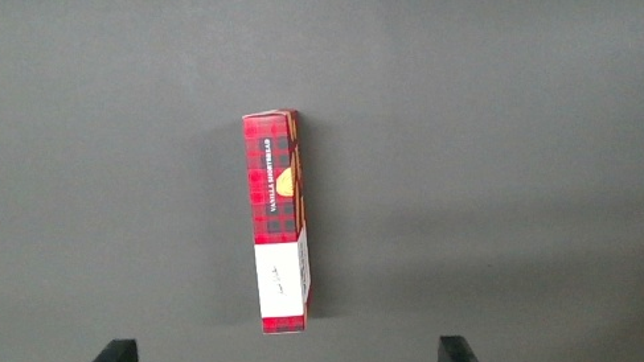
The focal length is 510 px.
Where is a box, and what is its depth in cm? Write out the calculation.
Position in the image: (275, 194)
Endpoints: (269, 112), (287, 330)
Size in the image = sqrt((287 - 269)^2 + (330 - 112)^2) = 219 px
True size: about 22.0 cm
Distance from the camera = focal length * true size / size in the image = 510 * 22.0 / 219 = 51.2 cm
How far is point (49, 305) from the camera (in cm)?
58.2
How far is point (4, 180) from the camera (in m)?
0.557
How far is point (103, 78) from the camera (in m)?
0.537
